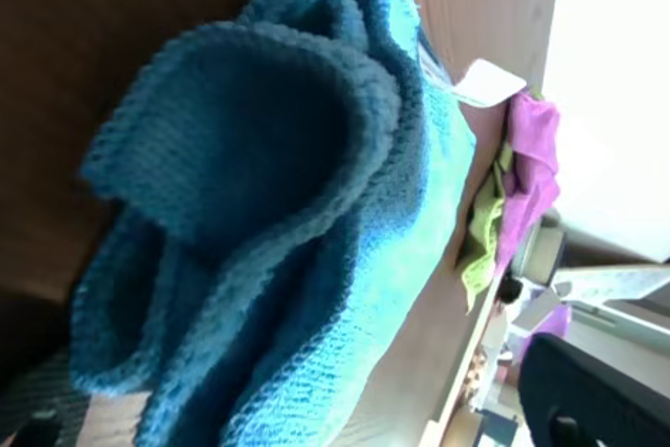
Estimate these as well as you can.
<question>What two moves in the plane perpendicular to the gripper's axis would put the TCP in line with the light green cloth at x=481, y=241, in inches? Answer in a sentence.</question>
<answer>Aligning the claw with the light green cloth at x=481, y=241 in the tool frame takes 7.3 inches right and 7.1 inches down.</answer>
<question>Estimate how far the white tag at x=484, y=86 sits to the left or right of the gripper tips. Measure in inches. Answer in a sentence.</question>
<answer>My estimate is 2.2 inches right.</answer>
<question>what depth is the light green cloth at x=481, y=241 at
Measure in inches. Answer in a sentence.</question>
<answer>I'd say 18.5 inches.</answer>
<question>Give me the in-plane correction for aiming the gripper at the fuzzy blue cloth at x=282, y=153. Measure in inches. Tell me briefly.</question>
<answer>Just 0.1 inches left and 1.7 inches up.</answer>
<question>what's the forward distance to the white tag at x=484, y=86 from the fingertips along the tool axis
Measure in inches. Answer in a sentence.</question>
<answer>It's 2.5 inches.</answer>
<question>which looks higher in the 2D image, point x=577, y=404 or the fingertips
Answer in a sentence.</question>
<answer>In the 2D image, the fingertips appear higher than point x=577, y=404.</answer>
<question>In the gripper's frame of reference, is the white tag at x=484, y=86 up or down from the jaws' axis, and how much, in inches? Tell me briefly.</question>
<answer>Target offset 1.6 inches up.</answer>
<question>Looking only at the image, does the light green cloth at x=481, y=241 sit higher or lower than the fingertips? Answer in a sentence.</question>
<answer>The light green cloth at x=481, y=241 is higher in the image.</answer>
